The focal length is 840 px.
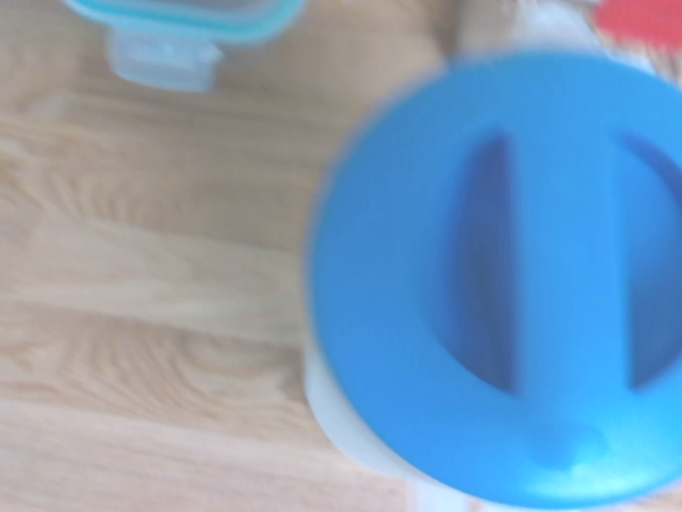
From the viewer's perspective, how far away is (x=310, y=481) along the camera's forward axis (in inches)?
17.06

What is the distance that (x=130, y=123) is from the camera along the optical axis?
470 millimetres

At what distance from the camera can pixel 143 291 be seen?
449 millimetres

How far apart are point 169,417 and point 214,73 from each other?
192mm

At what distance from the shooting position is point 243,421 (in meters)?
0.438

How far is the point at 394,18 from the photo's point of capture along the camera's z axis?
0.496 metres

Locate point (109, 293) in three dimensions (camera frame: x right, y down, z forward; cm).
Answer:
(-12.2, 2.0, 44.8)

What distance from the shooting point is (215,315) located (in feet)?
1.474

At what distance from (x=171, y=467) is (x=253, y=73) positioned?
0.724 feet

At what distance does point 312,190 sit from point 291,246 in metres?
0.034

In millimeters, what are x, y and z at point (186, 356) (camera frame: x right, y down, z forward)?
(-81, 53, 443)

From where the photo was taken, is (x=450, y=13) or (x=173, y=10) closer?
(x=173, y=10)

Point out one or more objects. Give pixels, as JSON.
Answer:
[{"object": "blue lid", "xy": [538, 272]}]

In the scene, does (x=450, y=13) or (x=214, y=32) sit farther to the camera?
(x=450, y=13)

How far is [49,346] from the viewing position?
1.439ft

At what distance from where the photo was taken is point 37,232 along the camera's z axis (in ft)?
1.483

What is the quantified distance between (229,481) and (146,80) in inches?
8.14
